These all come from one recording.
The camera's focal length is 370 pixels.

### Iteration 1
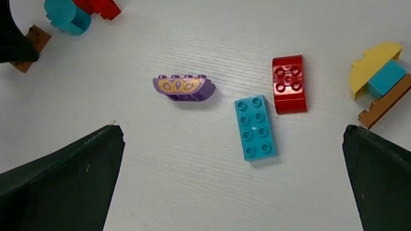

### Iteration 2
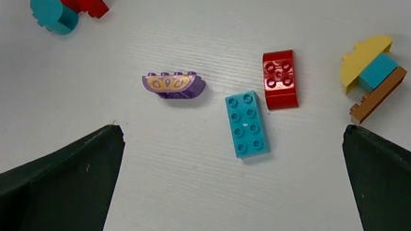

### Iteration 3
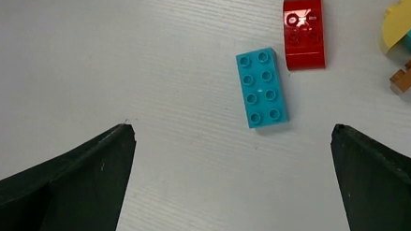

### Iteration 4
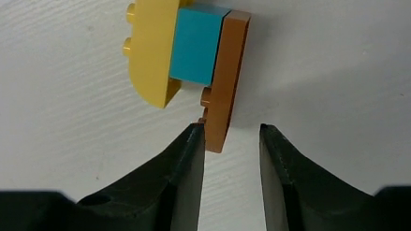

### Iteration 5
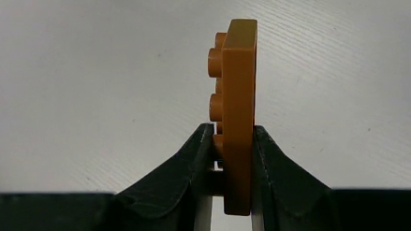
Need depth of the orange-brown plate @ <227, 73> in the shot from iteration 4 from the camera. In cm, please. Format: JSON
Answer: {"result_cm": 15.7}
